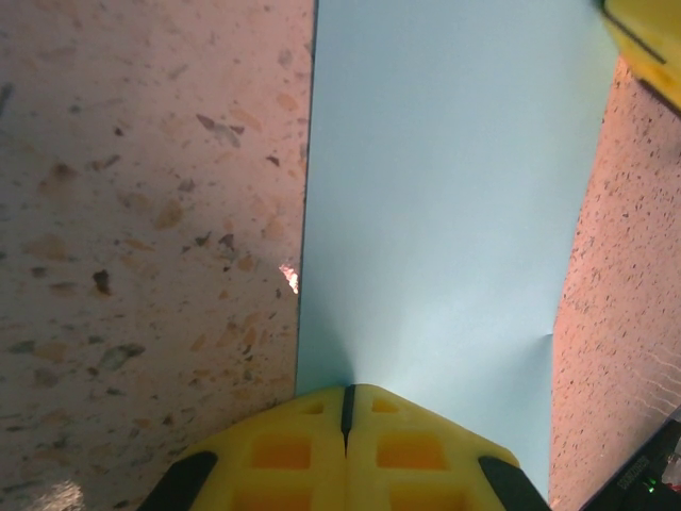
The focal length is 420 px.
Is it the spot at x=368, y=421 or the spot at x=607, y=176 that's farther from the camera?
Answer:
The spot at x=607, y=176
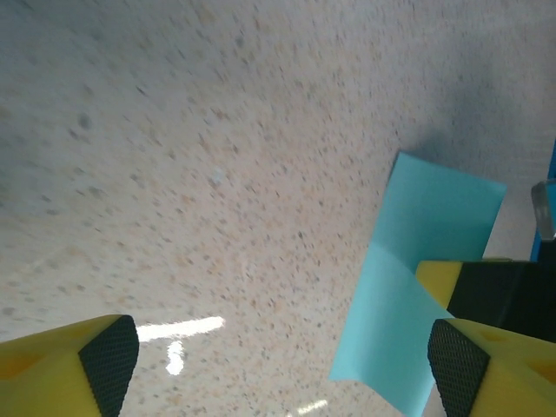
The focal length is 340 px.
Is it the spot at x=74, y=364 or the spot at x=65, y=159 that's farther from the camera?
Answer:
The spot at x=65, y=159
